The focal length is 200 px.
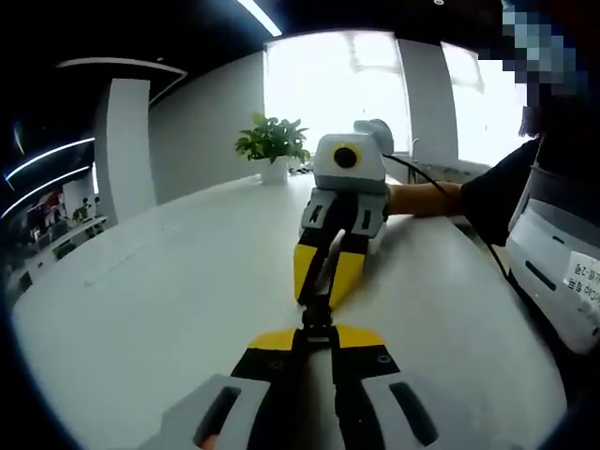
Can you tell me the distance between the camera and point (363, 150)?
0.18m

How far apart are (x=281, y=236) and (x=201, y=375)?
0.749 ft

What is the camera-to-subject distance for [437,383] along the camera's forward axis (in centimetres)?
7.5

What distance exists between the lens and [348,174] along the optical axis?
0.638 feet

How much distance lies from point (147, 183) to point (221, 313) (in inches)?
115.89

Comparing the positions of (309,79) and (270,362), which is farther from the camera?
(309,79)

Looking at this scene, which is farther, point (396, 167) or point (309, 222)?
point (396, 167)

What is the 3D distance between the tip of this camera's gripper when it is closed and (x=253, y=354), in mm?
55

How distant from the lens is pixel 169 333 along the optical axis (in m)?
0.12

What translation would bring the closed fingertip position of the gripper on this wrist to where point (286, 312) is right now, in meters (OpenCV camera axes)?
(-0.016, 0.011, 0.028)

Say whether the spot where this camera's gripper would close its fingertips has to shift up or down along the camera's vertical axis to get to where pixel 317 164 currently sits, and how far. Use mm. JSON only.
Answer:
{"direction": "up", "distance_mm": 127}

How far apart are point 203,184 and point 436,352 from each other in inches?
123.47

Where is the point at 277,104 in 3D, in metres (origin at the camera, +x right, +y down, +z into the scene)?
(-0.408, -1.710, 2.139)

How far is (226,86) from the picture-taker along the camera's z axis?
79.70 inches

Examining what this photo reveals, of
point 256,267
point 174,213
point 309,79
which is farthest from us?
point 309,79

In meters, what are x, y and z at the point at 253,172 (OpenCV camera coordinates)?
(-0.745, -0.852, 2.485)

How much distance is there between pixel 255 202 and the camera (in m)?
0.54

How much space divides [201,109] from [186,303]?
318.5 cm

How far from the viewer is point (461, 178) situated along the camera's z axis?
182.5 centimetres

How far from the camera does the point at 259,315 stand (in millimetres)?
149

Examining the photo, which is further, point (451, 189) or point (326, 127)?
point (326, 127)

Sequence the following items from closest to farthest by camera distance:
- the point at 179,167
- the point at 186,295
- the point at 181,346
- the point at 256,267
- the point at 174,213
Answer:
1. the point at 181,346
2. the point at 186,295
3. the point at 256,267
4. the point at 174,213
5. the point at 179,167

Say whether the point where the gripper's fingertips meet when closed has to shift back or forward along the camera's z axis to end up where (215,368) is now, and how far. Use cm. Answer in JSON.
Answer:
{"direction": "back", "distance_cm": 2.5}

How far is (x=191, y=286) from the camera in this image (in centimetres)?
18.6

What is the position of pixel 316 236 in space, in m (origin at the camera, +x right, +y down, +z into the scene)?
(0.006, 0.000, 0.183)

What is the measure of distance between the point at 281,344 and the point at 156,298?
17.3 cm

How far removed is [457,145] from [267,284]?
2701 mm
